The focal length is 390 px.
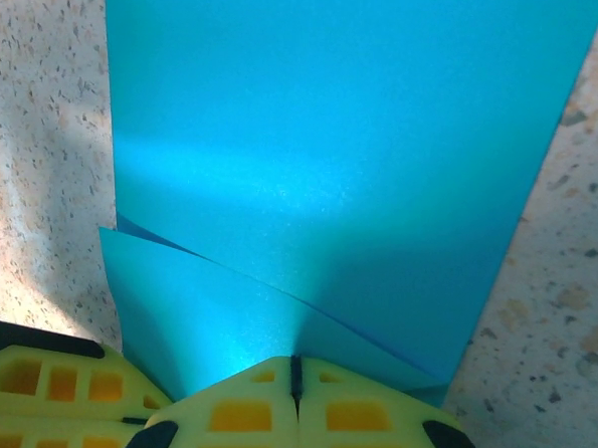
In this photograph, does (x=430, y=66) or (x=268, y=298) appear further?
(x=268, y=298)

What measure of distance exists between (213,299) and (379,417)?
0.178 feet

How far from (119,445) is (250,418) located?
0.061 metres

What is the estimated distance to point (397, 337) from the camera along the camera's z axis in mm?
77

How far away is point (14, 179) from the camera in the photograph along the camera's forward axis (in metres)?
0.159

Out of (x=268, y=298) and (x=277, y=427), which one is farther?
(x=268, y=298)

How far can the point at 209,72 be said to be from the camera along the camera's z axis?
0.088 meters

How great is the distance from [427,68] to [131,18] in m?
0.076

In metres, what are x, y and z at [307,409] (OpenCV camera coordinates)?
(0.001, 0.031, 0.066)

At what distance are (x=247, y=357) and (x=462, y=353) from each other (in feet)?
0.182

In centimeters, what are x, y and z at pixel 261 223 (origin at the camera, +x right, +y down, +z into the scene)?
(-0.8, 0.0, 9.0)

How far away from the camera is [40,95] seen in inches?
5.16

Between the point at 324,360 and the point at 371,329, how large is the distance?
14 millimetres

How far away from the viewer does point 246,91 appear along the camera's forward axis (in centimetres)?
8.4

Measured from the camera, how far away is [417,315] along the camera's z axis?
0.243 feet

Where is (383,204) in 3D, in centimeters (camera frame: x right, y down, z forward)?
(1.6, -0.4, 7.3)

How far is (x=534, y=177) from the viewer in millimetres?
58

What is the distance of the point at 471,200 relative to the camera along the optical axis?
6.4 cm

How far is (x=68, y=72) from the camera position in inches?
4.68

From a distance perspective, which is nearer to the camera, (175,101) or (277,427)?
(277,427)

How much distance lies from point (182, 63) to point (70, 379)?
0.094 meters
